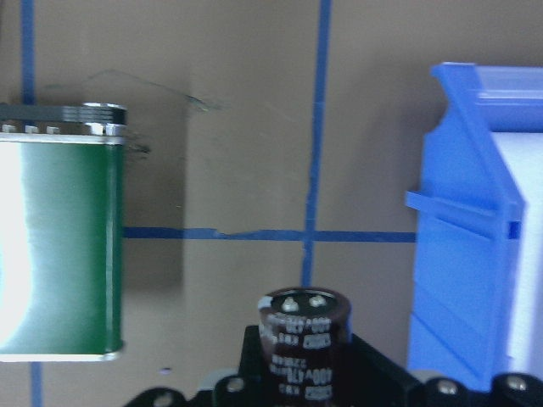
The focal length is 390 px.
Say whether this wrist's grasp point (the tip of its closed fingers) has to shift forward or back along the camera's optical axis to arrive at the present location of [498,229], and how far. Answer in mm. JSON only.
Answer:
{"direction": "forward", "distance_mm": 93}

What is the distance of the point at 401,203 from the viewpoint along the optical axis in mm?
352

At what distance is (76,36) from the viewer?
0.31 meters

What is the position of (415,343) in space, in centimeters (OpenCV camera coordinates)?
(12.8, 13.2, 36.3)

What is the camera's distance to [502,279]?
0.829ft

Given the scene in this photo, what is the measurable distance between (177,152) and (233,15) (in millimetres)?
120

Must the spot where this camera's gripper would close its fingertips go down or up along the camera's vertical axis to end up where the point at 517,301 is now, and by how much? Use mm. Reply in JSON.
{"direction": "down", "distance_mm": 34}

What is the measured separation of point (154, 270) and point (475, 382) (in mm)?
263

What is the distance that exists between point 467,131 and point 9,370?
0.43 meters

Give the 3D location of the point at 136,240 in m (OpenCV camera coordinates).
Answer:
(-0.120, 0.034, 0.334)

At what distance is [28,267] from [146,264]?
0.09m

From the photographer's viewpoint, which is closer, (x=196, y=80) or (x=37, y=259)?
(x=37, y=259)

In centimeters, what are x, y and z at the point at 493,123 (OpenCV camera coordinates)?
(18.0, -6.5, 32.5)

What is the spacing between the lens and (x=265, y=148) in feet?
1.10

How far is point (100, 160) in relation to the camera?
0.26 meters

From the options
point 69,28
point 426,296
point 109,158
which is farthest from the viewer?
point 426,296

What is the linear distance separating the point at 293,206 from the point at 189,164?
0.316 ft

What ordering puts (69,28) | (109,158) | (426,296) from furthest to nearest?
(426,296) > (69,28) > (109,158)

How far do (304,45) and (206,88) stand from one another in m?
0.09

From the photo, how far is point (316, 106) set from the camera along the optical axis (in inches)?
13.13

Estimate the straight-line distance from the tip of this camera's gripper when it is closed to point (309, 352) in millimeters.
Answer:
51

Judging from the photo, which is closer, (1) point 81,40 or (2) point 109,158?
(2) point 109,158

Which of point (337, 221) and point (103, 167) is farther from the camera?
point (337, 221)

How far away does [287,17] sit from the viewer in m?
0.32

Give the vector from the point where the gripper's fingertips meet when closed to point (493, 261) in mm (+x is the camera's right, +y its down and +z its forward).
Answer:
(132, -20, 98)

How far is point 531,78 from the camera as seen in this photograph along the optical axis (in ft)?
0.99

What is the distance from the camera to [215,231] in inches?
13.41
